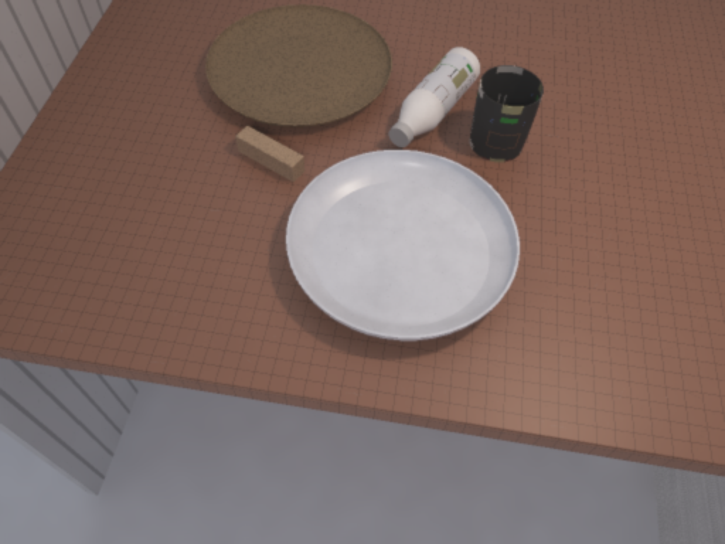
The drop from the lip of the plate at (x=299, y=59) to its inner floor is 2.1 cm.
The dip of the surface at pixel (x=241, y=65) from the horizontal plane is 6 deg.
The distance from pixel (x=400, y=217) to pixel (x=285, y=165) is 15.7 cm.
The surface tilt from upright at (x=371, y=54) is 72 deg.
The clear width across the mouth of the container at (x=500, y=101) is 7.5 cm.
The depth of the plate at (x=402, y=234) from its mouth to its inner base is 2.8 cm.
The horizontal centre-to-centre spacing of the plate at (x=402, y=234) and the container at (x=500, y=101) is 22.6 cm.
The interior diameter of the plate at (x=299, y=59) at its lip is 26.2 cm.
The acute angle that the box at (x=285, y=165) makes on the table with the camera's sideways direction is 35 deg.
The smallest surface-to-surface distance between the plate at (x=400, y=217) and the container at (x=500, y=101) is 5.7 cm.
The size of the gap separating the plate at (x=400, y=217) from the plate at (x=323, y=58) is 8.1 cm.
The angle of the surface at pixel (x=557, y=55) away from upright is 90 deg.
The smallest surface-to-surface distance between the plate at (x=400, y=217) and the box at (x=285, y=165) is 3.8 cm.
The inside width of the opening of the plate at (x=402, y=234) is 25.9 cm.
